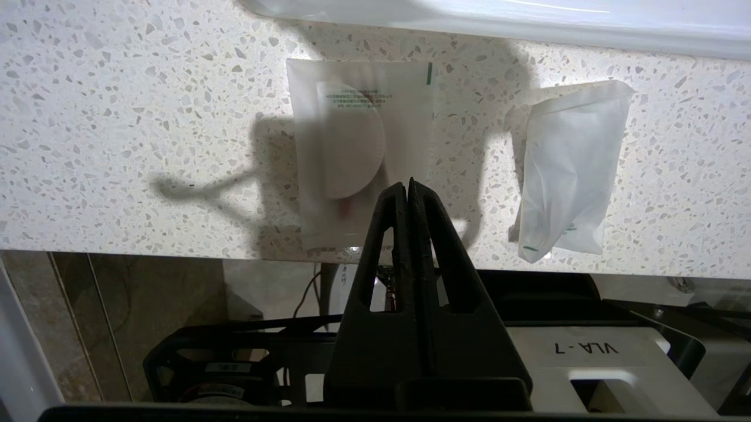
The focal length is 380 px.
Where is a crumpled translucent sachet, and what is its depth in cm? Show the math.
Pixel: (566, 176)
Opposite edges: (551, 250), (586, 83)
Apparent size = sqrt((586 - 551)**2 + (250 - 83)**2) = 171 px
Actual size ~ 8.2 cm
Depth = focal length * actual size / apparent size = 380 * 8.2 / 171 = 18.2 cm
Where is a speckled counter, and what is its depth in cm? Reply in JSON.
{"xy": [118, 118], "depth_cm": 18.2}
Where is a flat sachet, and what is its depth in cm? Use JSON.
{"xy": [405, 99], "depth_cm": 17.6}
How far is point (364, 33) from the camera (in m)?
0.168
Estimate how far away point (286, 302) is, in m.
1.305
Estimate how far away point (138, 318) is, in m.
0.722
